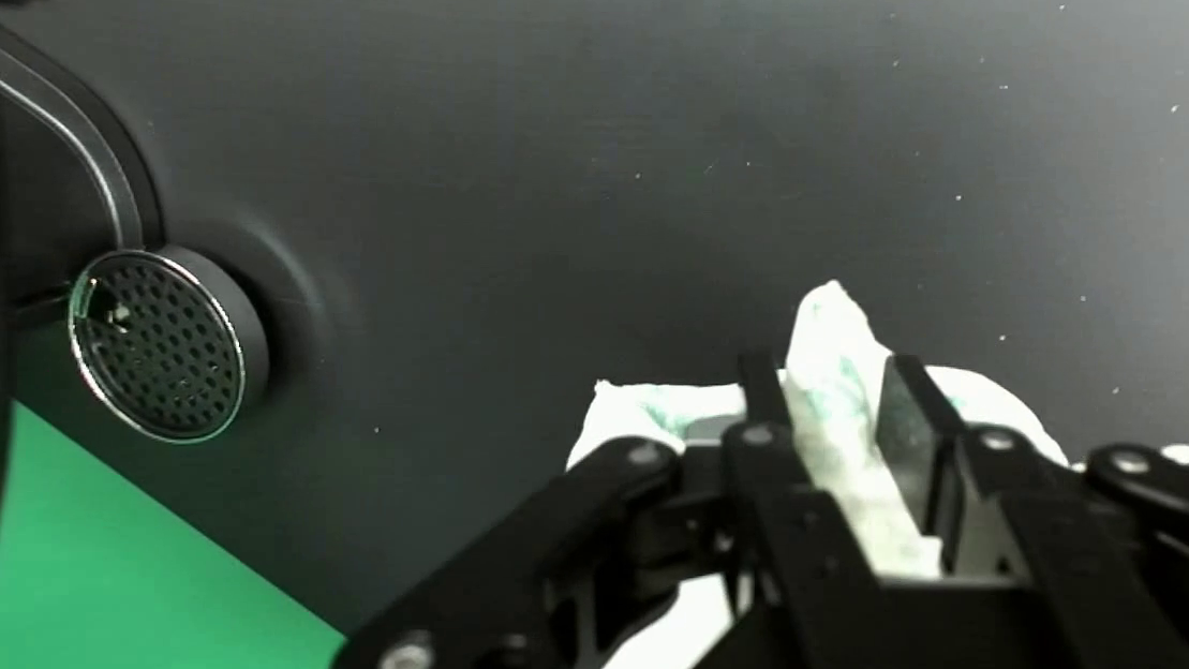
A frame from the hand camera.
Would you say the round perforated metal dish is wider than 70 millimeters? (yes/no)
Yes.
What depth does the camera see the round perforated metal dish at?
346 millimeters.
